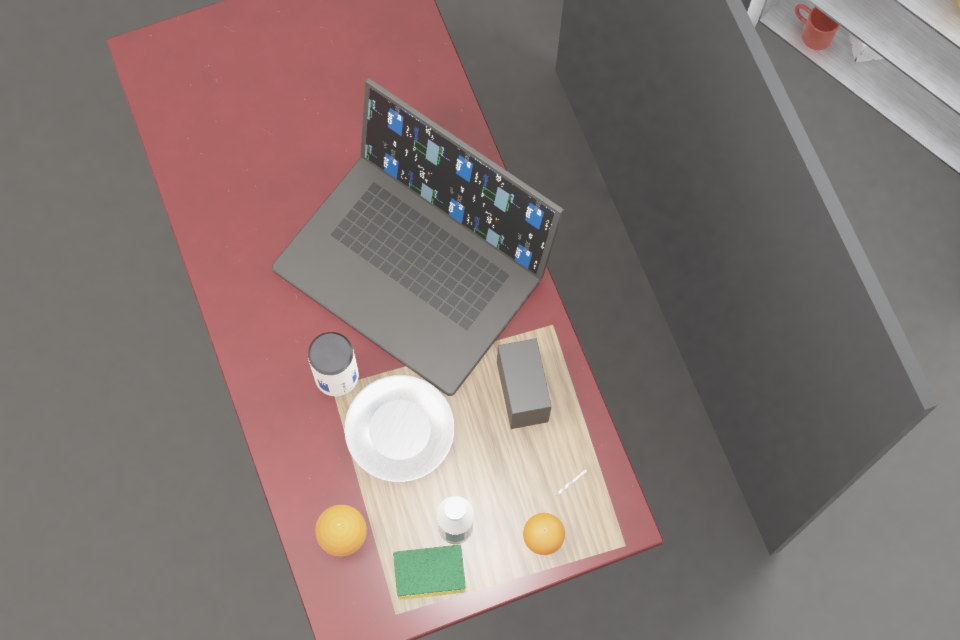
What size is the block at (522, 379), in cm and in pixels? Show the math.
Physical size ≈ 12.4 cm
Edges: (515, 342), (532, 424)
Size in the image = √((532 − 515)² + (424 − 342)²) = 84 px
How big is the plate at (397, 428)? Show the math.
Physical size ≈ 16.1 cm
Edges: (345, 428), (453, 428)
Size in the image = 453 − 345 = 108 px
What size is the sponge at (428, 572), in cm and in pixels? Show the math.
Physical size ≈ 9.9 cm
Edges: (395, 576), (463, 568)
Size in the image = √((463 − 395)² + (576 − 568)²) = 68 px
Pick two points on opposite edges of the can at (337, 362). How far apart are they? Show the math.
Physical size ≈ 6.3 cm
Edges: (312, 370), (354, 357)
Size in the image = √((354 − 312)² + (370 − 357)²) = 44 px
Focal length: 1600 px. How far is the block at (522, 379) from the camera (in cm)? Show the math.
Depth = focal length × physical size / size in the image = 1600 × 12.4 / 84 = 236.2 cm
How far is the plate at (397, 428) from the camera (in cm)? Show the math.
Depth = focal length × physical size / size in the image = 1600 × 16.1 / 108 = 238.5 cm
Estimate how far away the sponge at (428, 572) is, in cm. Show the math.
Depth = focal length × physical size / size in the image = 1600 × 9.9 / 68 = 232.9 cm
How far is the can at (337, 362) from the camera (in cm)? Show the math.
Depth = focal length × physical size / size in the image = 1600 × 6.3 / 44 = 229.1 cm
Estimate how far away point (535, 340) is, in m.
2.345
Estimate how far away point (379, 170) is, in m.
2.514
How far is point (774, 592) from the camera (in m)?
3.032
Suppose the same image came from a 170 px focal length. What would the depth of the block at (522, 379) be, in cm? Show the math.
Depth = focal length × physical size / size in the image = 170 × 12.4 / 84 = 25.1 cm
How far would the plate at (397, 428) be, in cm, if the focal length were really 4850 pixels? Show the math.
Depth = focal length × physical size / size in the image = 4850 × 16.1 / 108 = 723.0 cm
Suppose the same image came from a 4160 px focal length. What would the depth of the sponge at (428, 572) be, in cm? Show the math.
Depth = focal length × physical size / size in the image = 4160 × 9.9 / 68 = 605.6 cm
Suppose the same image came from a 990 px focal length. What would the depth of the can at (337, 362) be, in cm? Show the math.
Depth = focal length × physical size / size in the image = 990 × 6.3 / 44 = 141.8 cm
